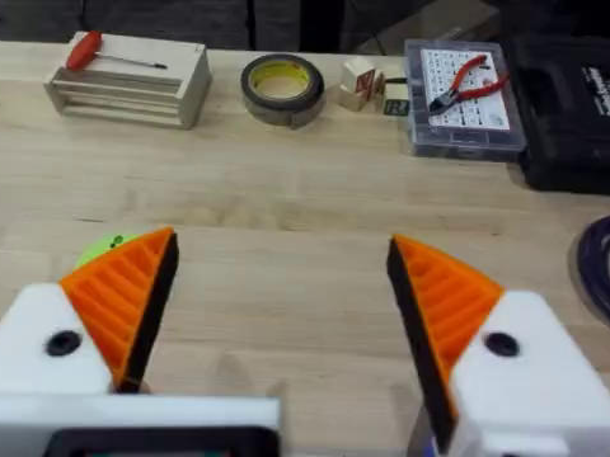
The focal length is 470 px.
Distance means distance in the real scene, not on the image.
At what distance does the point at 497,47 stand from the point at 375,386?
1.609ft

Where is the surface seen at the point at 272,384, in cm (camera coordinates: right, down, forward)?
(-3.1, 14.5, 43.4)

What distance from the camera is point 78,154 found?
567 mm

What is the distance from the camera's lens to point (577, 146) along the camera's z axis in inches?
20.87

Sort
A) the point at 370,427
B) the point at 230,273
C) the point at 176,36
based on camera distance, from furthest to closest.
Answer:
the point at 176,36
the point at 230,273
the point at 370,427

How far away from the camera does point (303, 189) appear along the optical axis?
554 millimetres

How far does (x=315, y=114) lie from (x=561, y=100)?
29.2cm

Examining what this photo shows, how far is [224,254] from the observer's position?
1.649 feet

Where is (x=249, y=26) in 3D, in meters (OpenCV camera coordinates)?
(-0.194, -0.709, 1.602)

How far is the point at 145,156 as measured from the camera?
0.570 meters

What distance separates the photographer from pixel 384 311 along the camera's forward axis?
18.81 inches

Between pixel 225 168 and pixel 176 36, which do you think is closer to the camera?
pixel 225 168

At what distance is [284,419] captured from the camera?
16.45 inches

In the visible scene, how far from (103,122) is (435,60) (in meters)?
0.451

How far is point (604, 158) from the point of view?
52.6cm

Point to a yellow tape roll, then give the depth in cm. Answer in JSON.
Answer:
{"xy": [284, 86], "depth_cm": 63.9}

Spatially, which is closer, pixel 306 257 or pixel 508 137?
pixel 306 257

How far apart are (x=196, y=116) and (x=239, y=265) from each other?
0.235m
